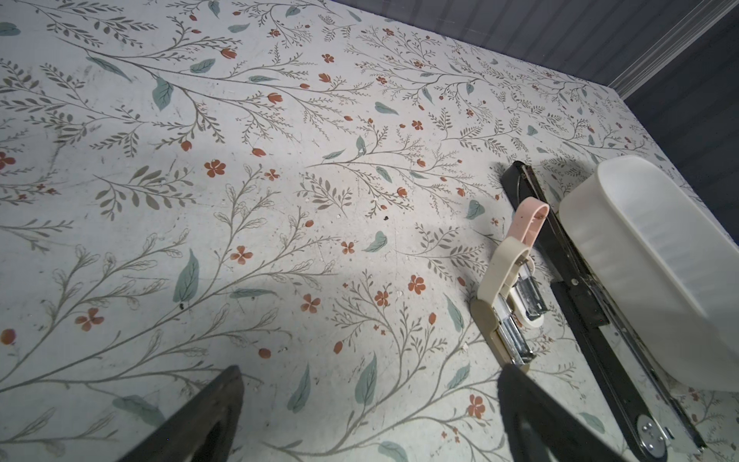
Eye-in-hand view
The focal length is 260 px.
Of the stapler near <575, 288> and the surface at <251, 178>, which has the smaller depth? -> surface at <251, 178>
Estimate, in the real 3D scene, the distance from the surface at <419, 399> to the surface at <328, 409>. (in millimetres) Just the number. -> 66
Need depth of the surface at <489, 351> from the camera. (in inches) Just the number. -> 8.8
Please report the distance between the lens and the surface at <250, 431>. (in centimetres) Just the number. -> 15.3
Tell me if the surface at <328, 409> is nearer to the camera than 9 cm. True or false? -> false
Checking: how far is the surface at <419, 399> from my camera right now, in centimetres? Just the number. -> 18.9
